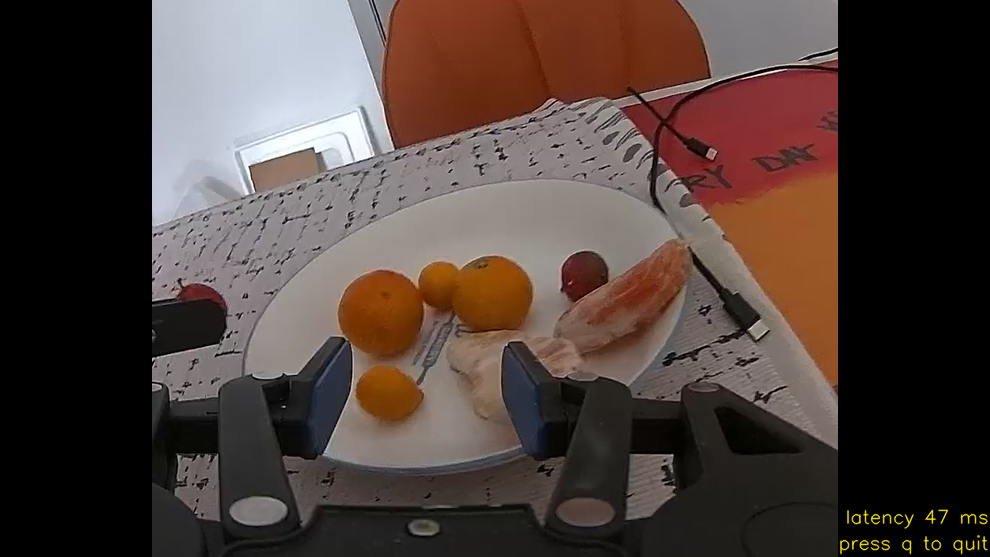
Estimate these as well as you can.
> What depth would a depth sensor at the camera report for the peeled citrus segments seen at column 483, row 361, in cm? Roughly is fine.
22 cm
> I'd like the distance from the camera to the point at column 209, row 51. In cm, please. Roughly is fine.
153 cm
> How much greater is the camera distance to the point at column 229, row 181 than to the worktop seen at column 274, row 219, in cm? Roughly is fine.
129 cm
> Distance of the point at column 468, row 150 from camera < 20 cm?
no
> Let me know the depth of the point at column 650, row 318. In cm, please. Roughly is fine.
21 cm
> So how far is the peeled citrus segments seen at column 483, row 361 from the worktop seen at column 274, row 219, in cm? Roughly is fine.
33 cm
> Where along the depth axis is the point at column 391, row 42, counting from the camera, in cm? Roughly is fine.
71 cm
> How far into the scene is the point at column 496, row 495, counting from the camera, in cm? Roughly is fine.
20 cm
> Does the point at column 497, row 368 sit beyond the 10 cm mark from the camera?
yes
